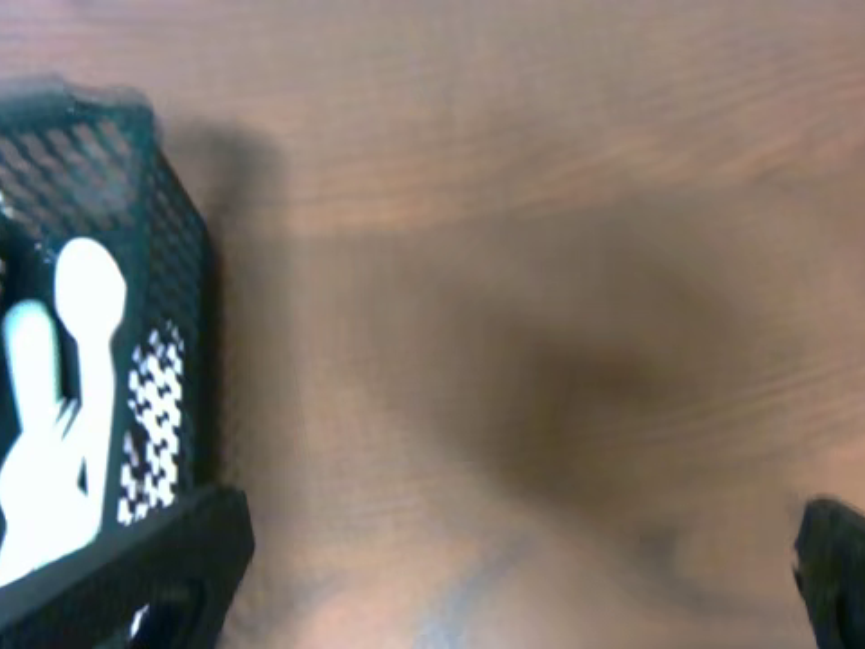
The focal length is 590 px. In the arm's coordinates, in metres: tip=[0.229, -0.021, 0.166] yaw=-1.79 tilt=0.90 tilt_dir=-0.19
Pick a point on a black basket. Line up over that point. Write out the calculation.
Black basket: at (62, 173)
Spot straight below the gripper: (536, 590)
Error right in the picture ~ -0.237 m
Error up in the picture ~ 0.184 m
Picture right, in the arm's axes = (cos(yaw), sin(yaw)) = (cos(-1.79), sin(-1.79)) = (-0.217, -0.976)
Picture up, in the arm's axes = (-sin(yaw), cos(yaw)) = (0.976, -0.217)
Move = error right * picture right + error up * picture up = -0.237 * (-0.217, -0.976) + 0.184 * (0.976, -0.217) = (0.231, 0.191) m
Goal = tip + move = (0.229, -0.021) + (0.231, 0.191) = (0.460, 0.170) m
Distance to move = sqrt(0.231**2 + 0.191**2) = 0.300 m
Already lined up (within 0.02 m)? 0.300 >= 0.02, so no
